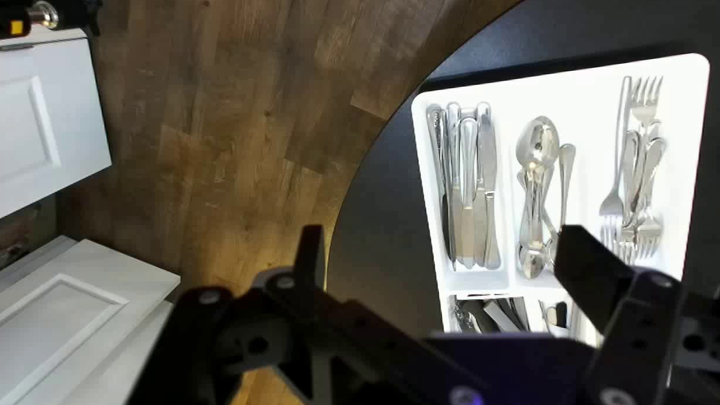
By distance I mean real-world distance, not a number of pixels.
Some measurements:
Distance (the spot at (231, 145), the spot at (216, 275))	0.57 m
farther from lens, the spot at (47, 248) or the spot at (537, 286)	the spot at (47, 248)
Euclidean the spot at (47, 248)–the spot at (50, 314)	0.37 m
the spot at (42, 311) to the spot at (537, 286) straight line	1.70 m
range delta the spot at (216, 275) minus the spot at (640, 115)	1.28 m
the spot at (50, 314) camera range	1.53 m
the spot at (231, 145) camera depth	1.50 m
